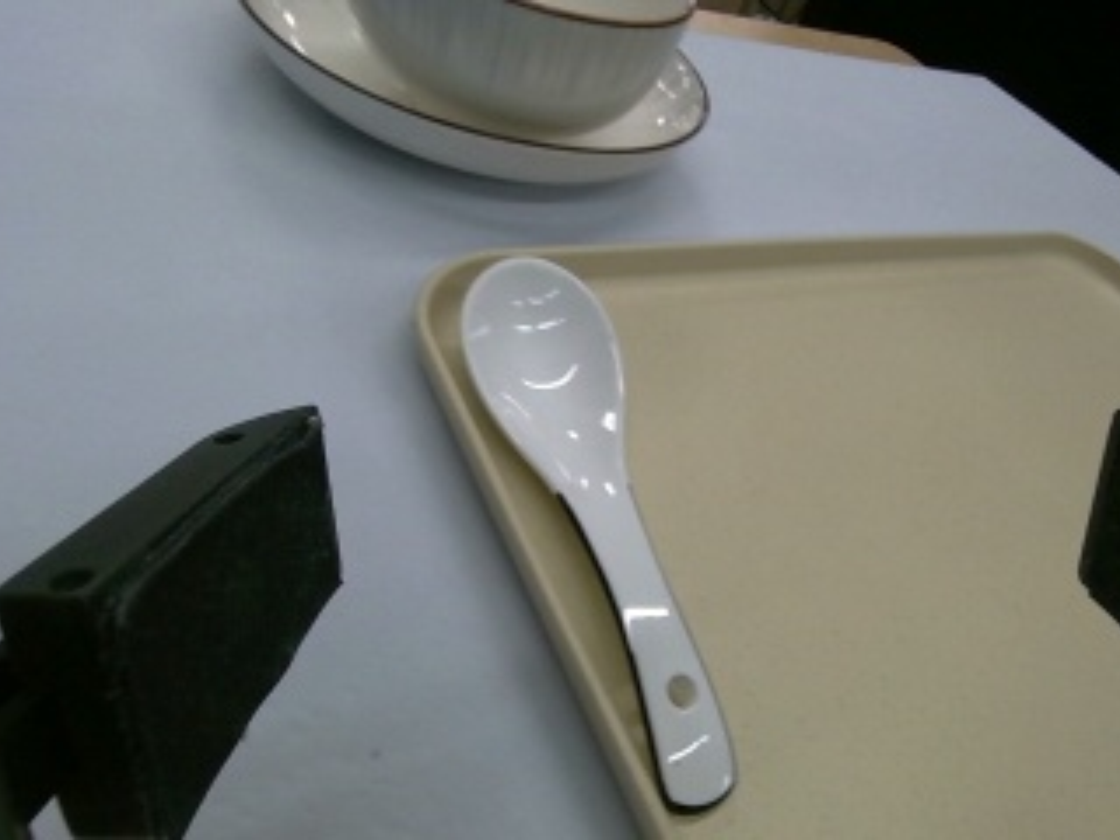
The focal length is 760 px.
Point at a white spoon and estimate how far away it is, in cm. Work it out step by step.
Location: (540, 334)
Edge pixels: (501, 265), (733, 770)
Apparent size = √((733 − 501)² + (770 − 265)²) = 556 px
Real size ≈ 13.2 cm
Depth = focal length × real size / apparent size = 760 × 13.2 / 556 = 18.0 cm
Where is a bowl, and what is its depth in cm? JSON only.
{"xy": [540, 61], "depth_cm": 22.1}
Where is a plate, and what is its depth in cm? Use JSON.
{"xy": [397, 124], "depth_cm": 23.4}
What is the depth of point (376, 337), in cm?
20.5
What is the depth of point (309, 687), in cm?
14.0
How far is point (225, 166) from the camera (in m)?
0.233
